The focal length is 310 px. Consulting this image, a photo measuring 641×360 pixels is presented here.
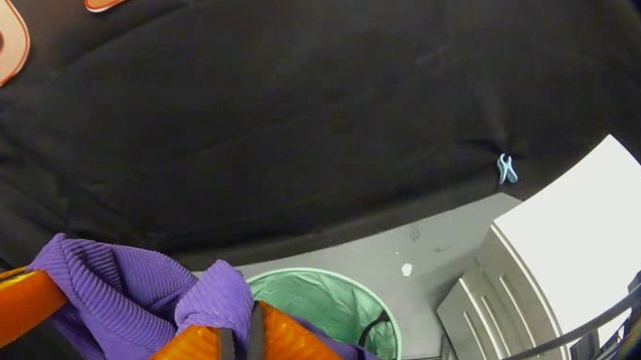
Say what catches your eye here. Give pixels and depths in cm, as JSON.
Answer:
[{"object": "bunched purple garment", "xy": [119, 285], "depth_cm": 14.9}, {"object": "green hamper", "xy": [331, 301], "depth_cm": 65.5}]

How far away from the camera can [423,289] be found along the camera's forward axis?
976 mm

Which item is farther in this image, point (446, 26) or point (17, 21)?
point (446, 26)

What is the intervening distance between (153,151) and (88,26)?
14.75 inches

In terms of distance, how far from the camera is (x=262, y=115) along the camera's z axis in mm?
667

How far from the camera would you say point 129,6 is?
0.376 metres

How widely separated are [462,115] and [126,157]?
3.145 ft

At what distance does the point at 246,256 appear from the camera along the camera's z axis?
115.2 cm

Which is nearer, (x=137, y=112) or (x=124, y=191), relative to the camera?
(x=137, y=112)

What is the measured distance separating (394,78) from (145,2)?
57.7 centimetres

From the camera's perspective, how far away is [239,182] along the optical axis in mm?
807

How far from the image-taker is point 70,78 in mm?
422

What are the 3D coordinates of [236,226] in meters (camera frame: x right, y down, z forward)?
(-0.278, 0.181, 0.978)

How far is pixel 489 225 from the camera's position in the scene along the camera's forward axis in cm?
106.0

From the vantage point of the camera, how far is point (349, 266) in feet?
3.603

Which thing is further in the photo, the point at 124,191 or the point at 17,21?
the point at 124,191

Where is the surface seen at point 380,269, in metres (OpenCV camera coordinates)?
(0.238, 0.365, 1.064)

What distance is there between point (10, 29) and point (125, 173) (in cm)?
51.8
